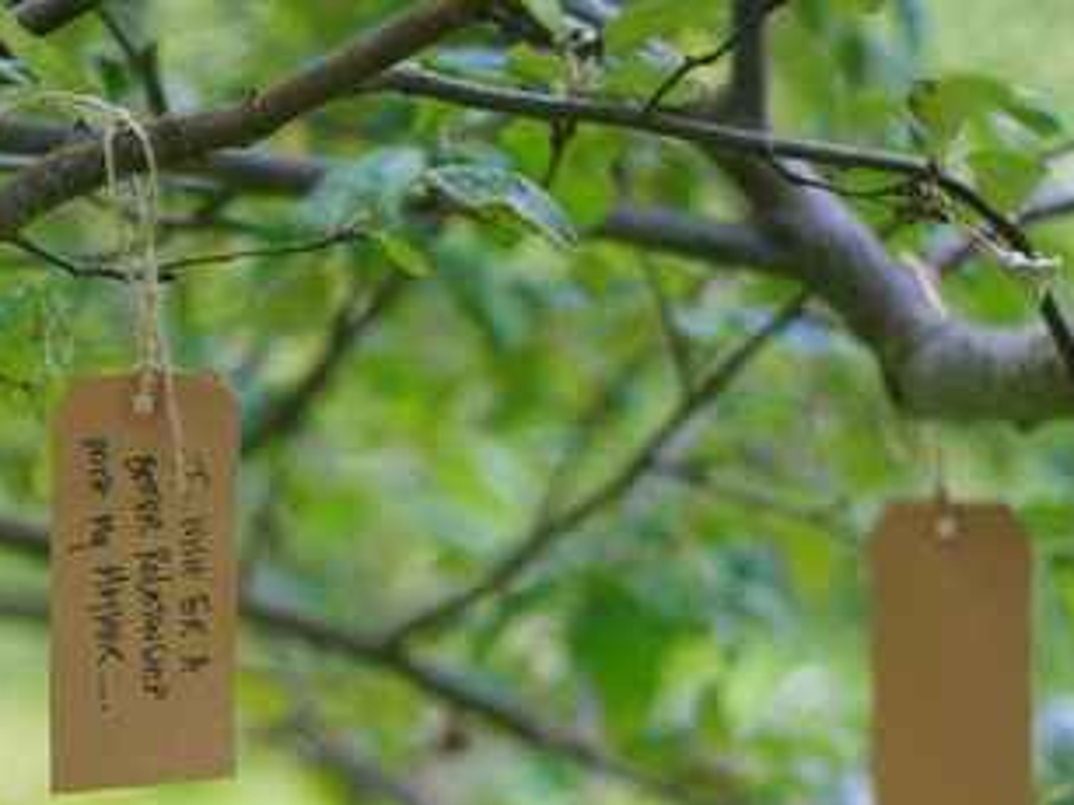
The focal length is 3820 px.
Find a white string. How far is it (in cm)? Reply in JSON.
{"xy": [131, 239], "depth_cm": 97.0}
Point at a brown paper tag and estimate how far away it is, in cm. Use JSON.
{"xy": [141, 586], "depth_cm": 96.7}
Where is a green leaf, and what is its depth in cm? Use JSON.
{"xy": [505, 197], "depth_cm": 98.2}
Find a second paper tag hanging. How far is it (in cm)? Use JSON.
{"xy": [953, 677], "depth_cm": 114.5}
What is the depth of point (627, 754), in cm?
149.8
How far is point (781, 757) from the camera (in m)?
1.504
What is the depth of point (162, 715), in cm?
97.3
